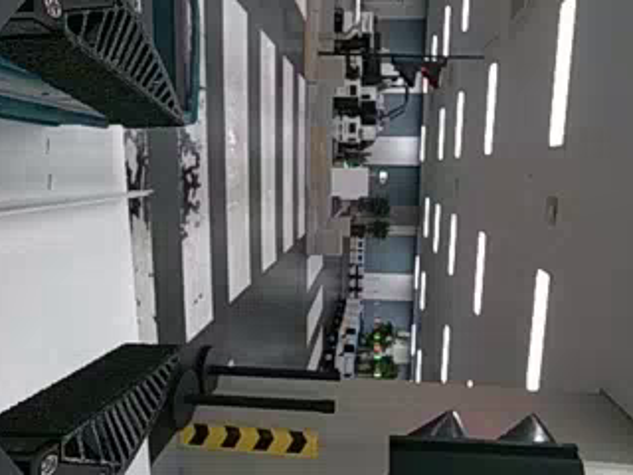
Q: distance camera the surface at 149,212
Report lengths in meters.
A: about 2.09 metres
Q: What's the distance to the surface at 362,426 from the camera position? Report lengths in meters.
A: about 2.53 metres
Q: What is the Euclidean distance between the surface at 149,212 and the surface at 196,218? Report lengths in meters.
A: about 0.55 metres
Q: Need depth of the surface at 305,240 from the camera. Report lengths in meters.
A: about 6.51 metres
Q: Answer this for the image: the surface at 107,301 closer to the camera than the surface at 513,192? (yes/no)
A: yes
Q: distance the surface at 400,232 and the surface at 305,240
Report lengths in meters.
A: about 7.28 metres
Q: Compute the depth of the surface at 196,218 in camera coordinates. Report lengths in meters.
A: about 2.63 metres
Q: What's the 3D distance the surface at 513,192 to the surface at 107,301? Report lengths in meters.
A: about 5.11 metres
